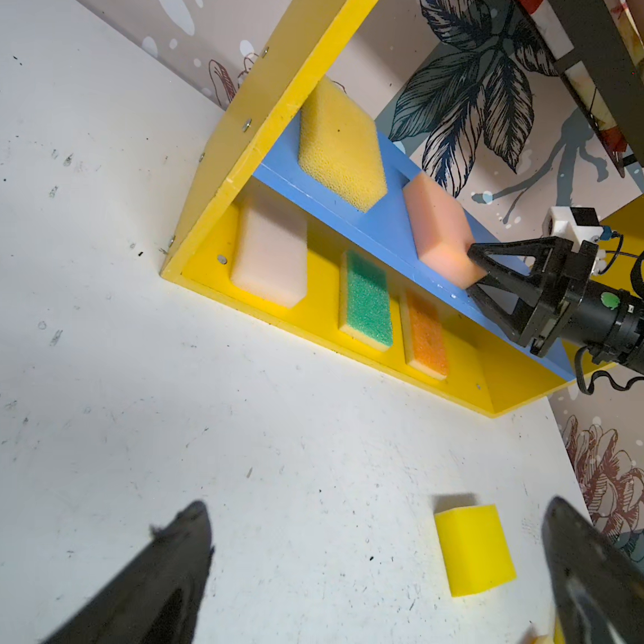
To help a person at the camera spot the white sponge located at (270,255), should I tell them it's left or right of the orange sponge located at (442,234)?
left
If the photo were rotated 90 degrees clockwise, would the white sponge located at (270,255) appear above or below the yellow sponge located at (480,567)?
above
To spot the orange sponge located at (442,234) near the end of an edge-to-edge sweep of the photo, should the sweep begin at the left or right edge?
left
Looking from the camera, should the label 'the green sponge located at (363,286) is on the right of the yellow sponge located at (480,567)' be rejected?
yes
